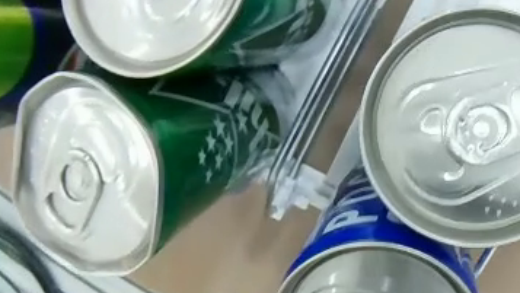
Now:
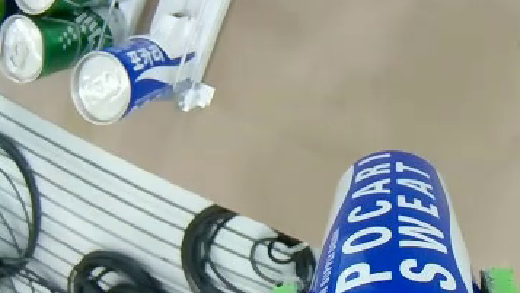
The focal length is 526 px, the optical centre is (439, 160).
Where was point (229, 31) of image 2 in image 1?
hidden
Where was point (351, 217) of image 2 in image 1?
moved
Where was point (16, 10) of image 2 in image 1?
[59, 55]
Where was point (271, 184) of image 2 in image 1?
out of view
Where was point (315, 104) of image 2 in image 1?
out of view
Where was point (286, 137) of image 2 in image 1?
out of view
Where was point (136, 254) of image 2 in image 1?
out of view
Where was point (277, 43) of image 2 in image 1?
out of view
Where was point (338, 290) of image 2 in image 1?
on the gripper
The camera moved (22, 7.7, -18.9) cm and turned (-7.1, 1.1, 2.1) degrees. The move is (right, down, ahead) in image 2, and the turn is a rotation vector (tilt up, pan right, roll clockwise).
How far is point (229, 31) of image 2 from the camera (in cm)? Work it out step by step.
Match in image 1: hidden, so can't triangulate
Estimated depth ≈ 44.0 cm
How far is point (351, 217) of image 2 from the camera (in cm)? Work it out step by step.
Match in image 1: it moved, so can't triangulate
Estimated depth ≈ 15.3 cm
